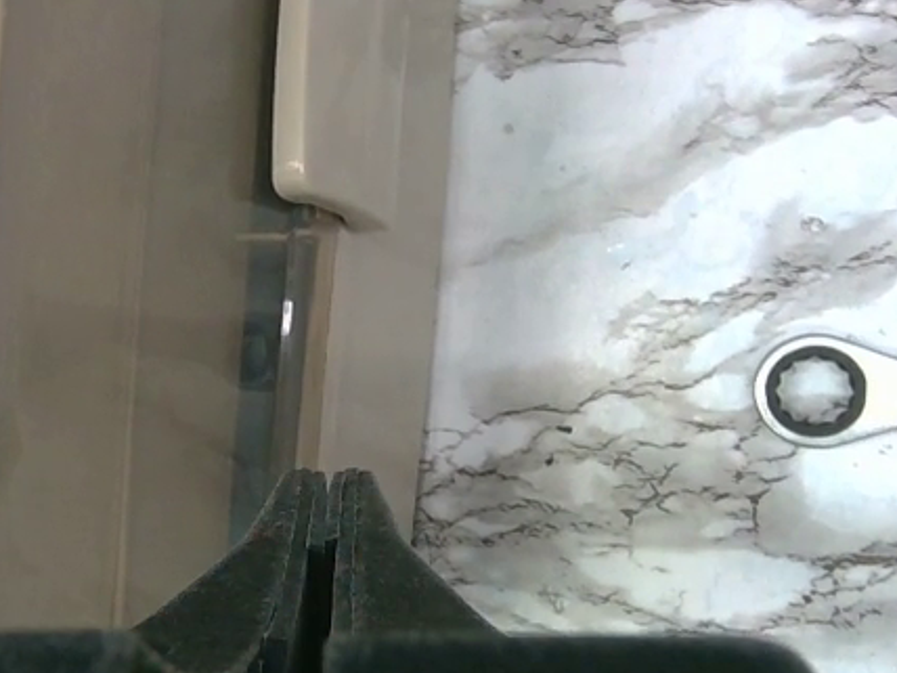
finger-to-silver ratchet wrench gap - 0.200m
